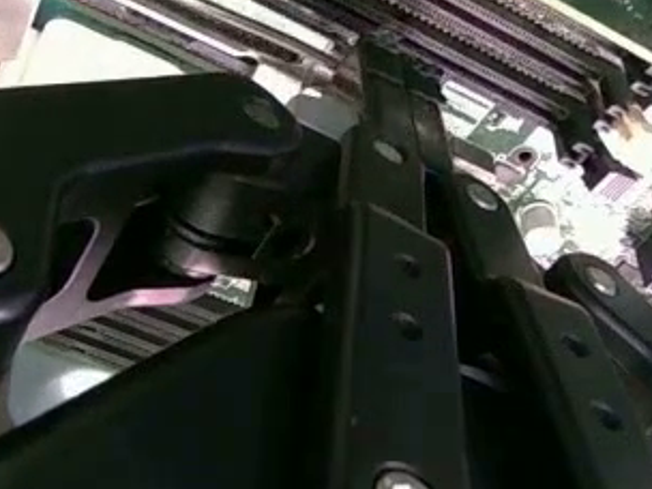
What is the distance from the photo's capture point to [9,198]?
0.08 m

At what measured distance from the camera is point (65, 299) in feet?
0.31

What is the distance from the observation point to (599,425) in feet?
0.27

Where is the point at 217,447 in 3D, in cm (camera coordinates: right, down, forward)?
(-0.9, 1.6, 7.1)

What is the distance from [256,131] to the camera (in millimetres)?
108

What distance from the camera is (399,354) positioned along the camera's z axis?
0.260 ft

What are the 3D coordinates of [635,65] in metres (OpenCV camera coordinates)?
(0.055, -0.032, 0.148)

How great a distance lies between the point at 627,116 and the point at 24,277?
0.11 metres

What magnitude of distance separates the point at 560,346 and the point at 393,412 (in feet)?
0.09

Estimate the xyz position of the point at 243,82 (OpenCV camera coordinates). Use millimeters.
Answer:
(-11, -22, 116)

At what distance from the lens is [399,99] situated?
13.6 cm

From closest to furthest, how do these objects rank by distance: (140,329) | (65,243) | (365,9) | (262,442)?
(262,442) < (65,243) < (365,9) < (140,329)

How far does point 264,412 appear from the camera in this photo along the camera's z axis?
0.08 m

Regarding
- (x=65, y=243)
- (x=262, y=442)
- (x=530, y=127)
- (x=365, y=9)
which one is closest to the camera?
(x=262, y=442)

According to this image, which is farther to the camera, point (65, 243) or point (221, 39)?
point (221, 39)

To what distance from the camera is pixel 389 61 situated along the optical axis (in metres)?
0.15

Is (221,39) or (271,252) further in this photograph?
(221,39)

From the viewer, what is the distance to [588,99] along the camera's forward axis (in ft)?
0.52

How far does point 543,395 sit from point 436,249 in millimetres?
21

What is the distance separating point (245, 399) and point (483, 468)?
0.94 inches

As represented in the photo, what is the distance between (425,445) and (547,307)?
3.2 centimetres

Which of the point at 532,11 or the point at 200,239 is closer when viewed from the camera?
the point at 200,239
